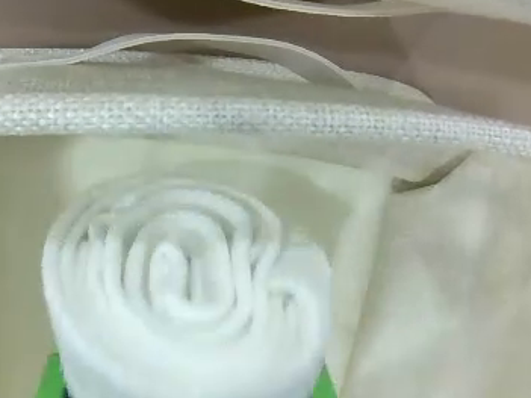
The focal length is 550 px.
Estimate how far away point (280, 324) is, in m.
0.11
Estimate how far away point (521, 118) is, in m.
0.23
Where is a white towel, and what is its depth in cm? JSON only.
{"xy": [185, 333], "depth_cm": 10.4}
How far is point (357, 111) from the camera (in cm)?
9.8
